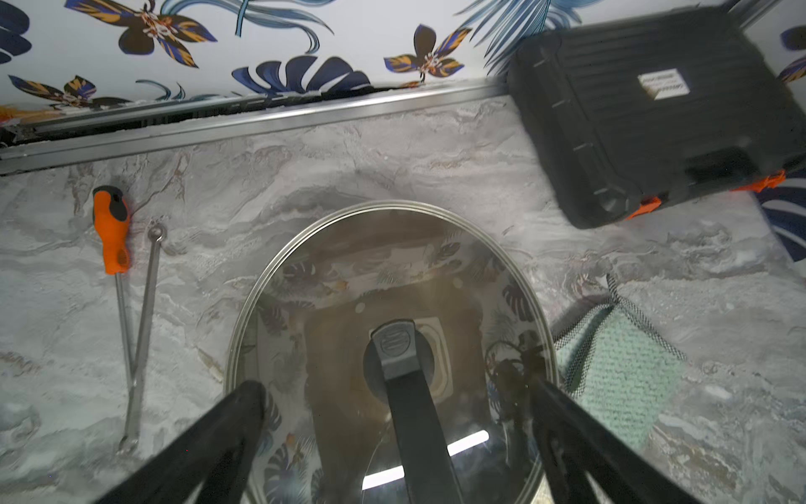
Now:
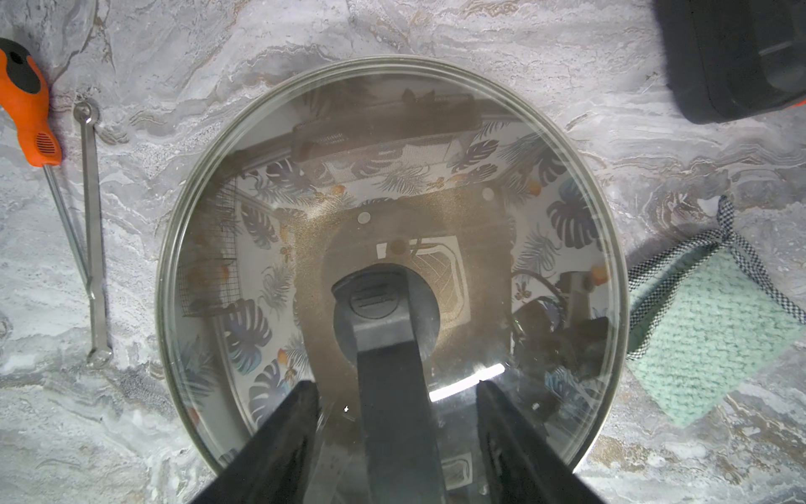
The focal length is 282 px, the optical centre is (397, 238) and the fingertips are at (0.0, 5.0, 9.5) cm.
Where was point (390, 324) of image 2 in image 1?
[406, 358]
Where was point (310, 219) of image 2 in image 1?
[317, 310]
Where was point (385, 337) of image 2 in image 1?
[403, 368]
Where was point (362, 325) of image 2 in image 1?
[387, 360]
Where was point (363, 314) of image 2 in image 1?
[388, 353]
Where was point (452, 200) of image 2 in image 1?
[431, 288]
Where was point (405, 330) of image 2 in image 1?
[415, 362]
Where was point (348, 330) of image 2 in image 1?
[379, 365]
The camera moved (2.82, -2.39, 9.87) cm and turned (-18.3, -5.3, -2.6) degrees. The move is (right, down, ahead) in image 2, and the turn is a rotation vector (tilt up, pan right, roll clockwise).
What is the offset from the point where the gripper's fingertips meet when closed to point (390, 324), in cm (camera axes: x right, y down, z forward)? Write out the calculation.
Match in image 1: (406, 358)
Lens distortion: small, but non-square pixels can throw off triangulation
Estimated depth ≈ 13.8 cm
Right of the camera ≈ -0.4 cm
Down from the camera ≈ 3.9 cm
Offset = (right, down, depth) − fingertips = (-0.4, 3.9, 13.8) − (0.0, 5.0, 9.5) = (-0.4, -1.1, 4.3) cm
Between the fingers? no
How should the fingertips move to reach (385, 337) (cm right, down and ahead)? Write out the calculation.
Match in image 1: (403, 368)
Lens distortion: small, but non-square pixels can throw off triangulation
Estimated depth ≈ 13.8 cm
Right of the camera ≈ -0.6 cm
Down from the camera ≈ 4.6 cm
Offset = (right, down, depth) − fingertips = (-0.6, 4.6, 13.8) − (0.0, 5.0, 9.5) = (-0.6, -0.4, 4.3) cm
Between the fingers? no
